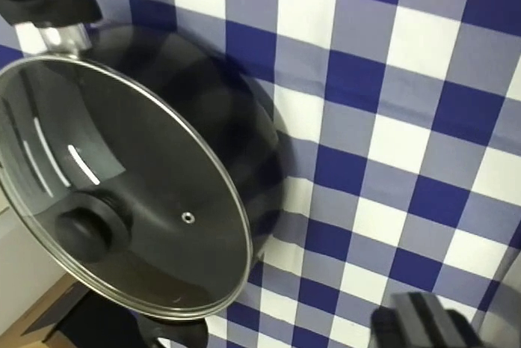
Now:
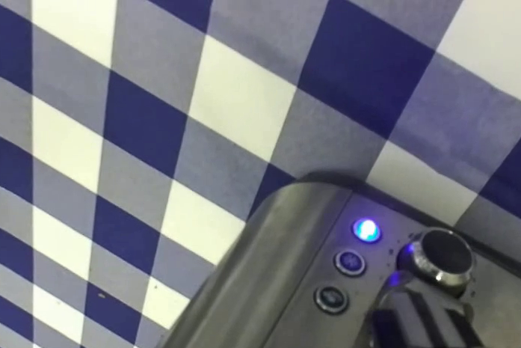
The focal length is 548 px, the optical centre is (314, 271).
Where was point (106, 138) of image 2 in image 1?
[409, 212]
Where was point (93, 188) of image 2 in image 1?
[395, 243]
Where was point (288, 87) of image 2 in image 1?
out of view
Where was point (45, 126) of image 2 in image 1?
[364, 213]
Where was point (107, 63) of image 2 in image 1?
[416, 171]
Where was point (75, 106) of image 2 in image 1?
[389, 198]
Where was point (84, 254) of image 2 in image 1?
[380, 287]
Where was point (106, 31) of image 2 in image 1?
[419, 154]
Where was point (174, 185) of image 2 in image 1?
[457, 232]
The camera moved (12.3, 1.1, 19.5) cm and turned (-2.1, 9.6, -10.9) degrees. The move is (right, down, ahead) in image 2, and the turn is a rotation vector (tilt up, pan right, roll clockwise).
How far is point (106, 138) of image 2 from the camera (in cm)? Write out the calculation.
In image 1: (409, 212)
Lens distortion: small
With the camera's turn undone = (409, 212) rotated by (2.1, -9.6, 10.9) degrees = (328, 203)
Parallax in x = 328 − 106 = 222 px
Pixels from centre = 328 − 314 = 14 px
Depth = (focal length × move right − pixels from centre × move ahead) ÷ parallax = (548 × 12.3 − 14 × 19.5) ÷ 222 = (6740.4 − 273) ÷ 222 = 6467.4 ÷ 222 = 29.1 cm
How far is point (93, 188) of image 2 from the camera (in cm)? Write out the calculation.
In image 1: (395, 243)
Lens distortion: small
With the camera's turn undone = (395, 243) rotated by (2.1, -9.6, 10.9) degrees = (309, 230)
Parallax in x = 309 − 93 = 216 px
Pixels from centre = 309 − 314 = -5 px
Depth = (focal length × move right − pixels from centre × move ahead) ÷ parallax = (548 × 12.3 − (-5) × 19.5) ÷ 216 = (6740.4 − (-97.5)) ÷ 216 = 6837.9 ÷ 216 = 31.7 cm
